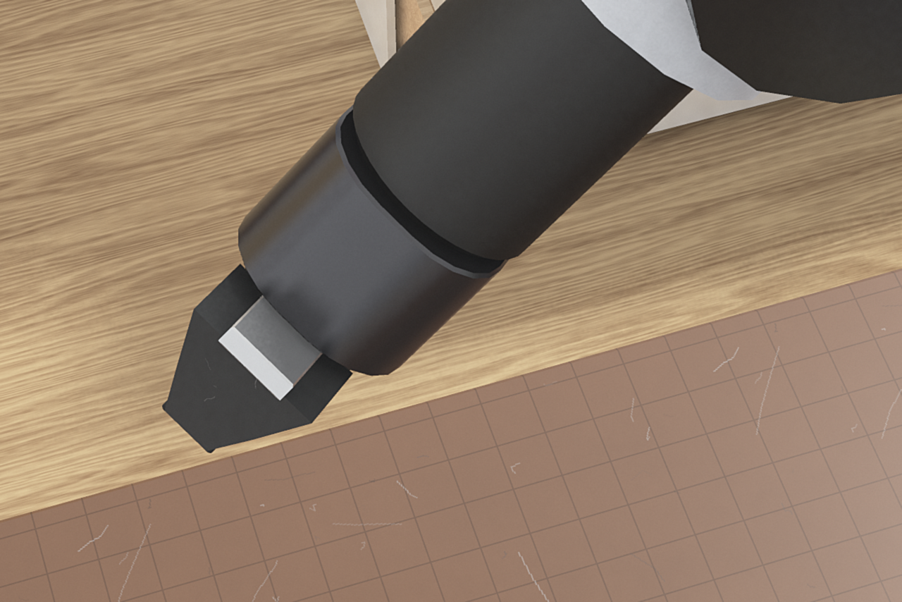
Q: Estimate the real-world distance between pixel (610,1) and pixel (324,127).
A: Around 121 cm.
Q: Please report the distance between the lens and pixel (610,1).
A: I'd say 55 cm.
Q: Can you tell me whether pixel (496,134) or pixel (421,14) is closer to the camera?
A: Closer: pixel (496,134)
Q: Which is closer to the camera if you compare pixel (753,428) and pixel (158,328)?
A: Pixel (753,428) is closest.
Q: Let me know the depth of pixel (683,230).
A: Pixel (683,230) sits about 171 cm away.
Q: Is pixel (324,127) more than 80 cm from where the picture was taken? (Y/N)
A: Y
